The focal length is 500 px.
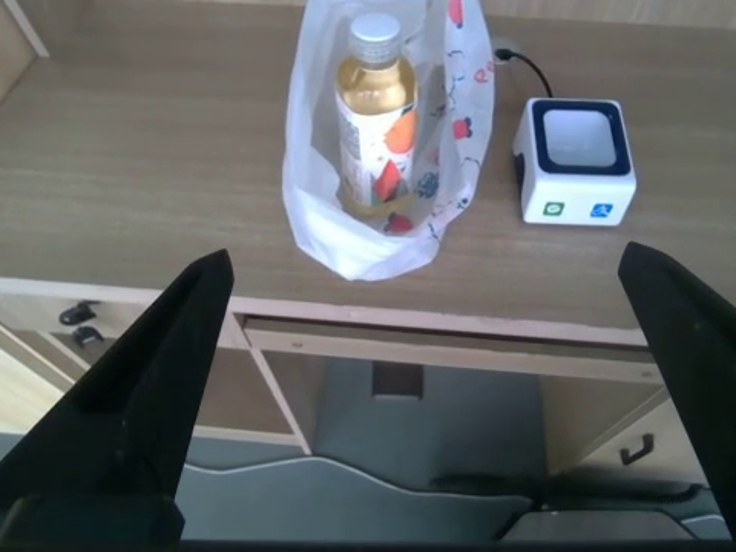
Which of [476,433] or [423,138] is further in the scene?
[476,433]

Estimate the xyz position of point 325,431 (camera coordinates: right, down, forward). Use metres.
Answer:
(-0.092, 0.340, 1.106)

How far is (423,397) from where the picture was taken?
3.756 ft

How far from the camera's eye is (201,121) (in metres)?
0.59

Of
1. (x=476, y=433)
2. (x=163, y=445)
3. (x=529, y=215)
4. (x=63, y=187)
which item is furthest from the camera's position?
(x=476, y=433)

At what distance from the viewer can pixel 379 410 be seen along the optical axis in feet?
3.71

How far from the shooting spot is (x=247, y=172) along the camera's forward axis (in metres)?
0.54

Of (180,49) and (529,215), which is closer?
(529,215)

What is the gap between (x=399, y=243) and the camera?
38.8 cm

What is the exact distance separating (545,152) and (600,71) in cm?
25.5

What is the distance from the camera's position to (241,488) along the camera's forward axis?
3.426ft

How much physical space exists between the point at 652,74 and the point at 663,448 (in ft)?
1.76

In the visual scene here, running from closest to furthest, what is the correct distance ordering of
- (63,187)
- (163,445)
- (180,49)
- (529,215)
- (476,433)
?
(163,445) → (529,215) → (63,187) → (180,49) → (476,433)

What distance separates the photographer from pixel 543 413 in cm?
112.3

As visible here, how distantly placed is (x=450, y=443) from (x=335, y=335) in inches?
25.84

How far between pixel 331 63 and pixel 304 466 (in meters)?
0.82

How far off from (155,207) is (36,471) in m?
0.48

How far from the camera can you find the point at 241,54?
0.66m

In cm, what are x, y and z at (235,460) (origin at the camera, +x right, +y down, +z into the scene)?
(-28.0, 39.1, 107.4)

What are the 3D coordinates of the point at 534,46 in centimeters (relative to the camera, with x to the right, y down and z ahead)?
(21.8, -30.0, 67.0)

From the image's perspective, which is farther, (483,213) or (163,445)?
(483,213)

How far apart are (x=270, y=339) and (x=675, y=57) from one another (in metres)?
0.62

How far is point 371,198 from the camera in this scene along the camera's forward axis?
48.8cm
